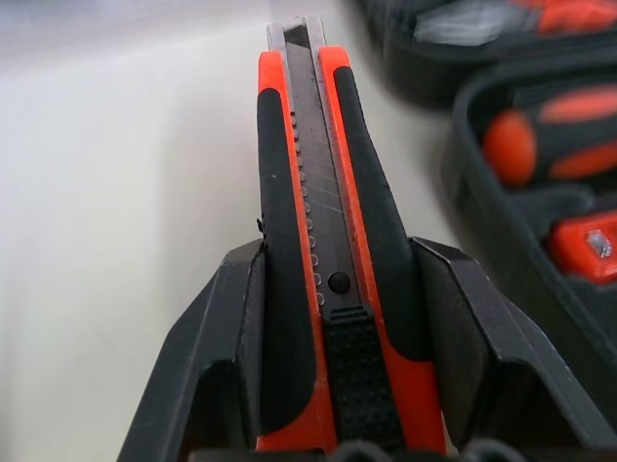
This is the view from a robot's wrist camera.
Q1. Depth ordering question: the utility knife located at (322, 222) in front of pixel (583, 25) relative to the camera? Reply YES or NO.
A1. YES

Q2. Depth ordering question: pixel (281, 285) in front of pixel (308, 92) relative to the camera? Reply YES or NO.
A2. YES

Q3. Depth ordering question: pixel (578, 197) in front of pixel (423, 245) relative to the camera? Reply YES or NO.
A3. NO

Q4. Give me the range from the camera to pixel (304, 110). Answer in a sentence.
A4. The camera is 11.1 centimetres from pixel (304, 110).

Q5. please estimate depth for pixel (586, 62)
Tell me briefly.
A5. Roughly 13.0 centimetres from the viewpoint.

